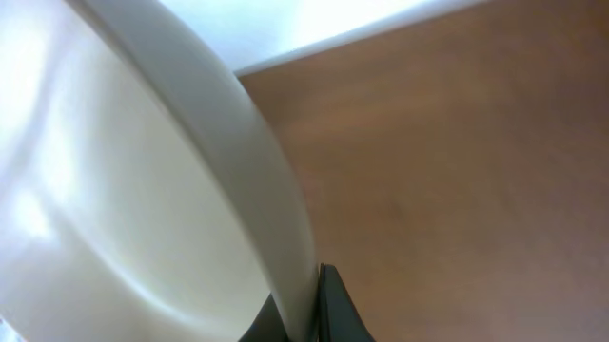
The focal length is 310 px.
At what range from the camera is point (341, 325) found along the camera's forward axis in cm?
6.0

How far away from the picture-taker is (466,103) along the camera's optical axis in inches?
14.17

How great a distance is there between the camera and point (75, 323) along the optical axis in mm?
157

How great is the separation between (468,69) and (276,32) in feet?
0.863

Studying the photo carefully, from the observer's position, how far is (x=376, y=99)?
406mm

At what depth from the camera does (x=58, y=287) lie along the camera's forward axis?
15.5cm

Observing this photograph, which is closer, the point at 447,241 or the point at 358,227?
the point at 447,241

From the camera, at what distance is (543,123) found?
0.324 m

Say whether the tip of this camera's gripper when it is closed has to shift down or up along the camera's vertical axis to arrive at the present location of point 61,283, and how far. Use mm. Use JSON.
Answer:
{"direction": "down", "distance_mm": 23}

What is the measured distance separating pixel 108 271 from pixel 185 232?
63mm

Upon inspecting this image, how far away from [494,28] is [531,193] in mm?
202

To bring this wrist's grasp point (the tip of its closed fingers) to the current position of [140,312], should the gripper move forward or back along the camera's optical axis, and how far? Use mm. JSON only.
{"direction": "forward", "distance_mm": 65}

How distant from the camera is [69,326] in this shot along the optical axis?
0.513 ft

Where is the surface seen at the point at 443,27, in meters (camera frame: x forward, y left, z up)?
(0.394, -0.183, 0.184)

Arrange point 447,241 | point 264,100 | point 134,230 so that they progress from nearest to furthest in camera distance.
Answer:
point 134,230
point 447,241
point 264,100

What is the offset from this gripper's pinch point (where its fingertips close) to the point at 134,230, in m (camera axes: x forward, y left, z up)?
(0.046, 0.077, 0.007)

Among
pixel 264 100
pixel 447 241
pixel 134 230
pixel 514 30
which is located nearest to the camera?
pixel 134 230

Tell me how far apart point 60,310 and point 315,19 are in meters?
0.417

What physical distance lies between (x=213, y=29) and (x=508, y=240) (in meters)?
0.447

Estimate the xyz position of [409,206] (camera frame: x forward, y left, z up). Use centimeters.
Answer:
(35.7, -12.5, -4.2)

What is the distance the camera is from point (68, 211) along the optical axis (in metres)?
0.146

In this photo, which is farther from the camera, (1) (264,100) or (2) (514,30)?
(1) (264,100)

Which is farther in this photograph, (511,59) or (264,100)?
(264,100)

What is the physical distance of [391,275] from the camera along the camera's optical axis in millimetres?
346

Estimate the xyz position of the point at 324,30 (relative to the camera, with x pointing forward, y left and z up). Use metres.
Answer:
(0.451, -0.033, 0.204)

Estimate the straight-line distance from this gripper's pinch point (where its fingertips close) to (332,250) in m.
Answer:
0.295

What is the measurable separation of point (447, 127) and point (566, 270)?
180mm
